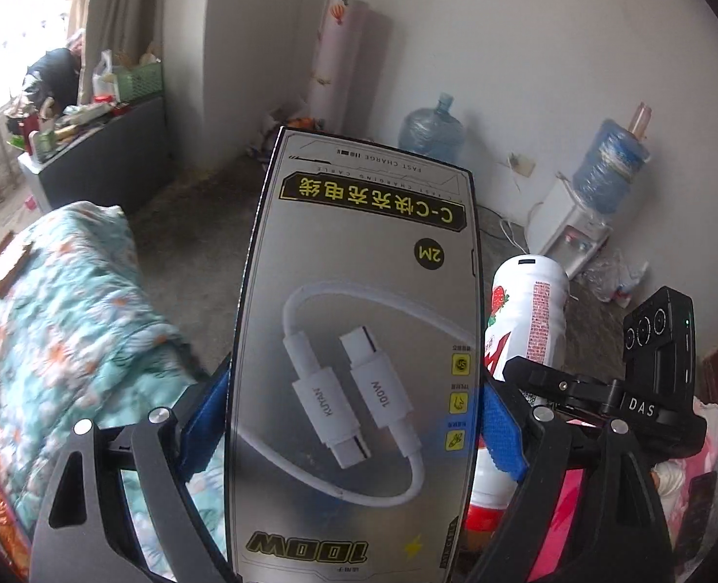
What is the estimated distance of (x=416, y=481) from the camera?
81mm

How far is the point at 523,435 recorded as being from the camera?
0.226ft

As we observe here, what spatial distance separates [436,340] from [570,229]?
131.6 centimetres

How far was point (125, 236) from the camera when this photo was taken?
450 mm

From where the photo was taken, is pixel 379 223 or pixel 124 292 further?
pixel 124 292

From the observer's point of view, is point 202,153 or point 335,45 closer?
point 335,45

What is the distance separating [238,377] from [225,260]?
91.7cm

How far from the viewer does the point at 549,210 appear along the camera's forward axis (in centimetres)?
114.0

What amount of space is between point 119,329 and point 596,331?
5.244ft

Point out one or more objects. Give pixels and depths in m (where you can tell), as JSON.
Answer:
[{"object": "dispenser", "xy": [575, 230], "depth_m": 1.022}, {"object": "grey charging cable box", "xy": [356, 337]}, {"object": "teal floral quilt", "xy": [59, 317]}, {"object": "rolled mat", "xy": [339, 59], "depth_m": 0.955}, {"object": "cluttered cabinet", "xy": [103, 147]}]

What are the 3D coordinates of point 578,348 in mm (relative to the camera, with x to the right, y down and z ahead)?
(912, 250, 987)

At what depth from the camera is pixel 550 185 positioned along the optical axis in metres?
1.163

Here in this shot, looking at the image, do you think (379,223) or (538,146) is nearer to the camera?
(379,223)

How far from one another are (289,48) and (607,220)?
1.692m

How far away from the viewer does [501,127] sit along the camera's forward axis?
108.7 centimetres

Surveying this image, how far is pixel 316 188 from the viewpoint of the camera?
9.6cm

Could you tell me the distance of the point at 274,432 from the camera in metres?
0.076

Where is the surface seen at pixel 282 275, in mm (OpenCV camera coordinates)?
(-23, -5, 87)
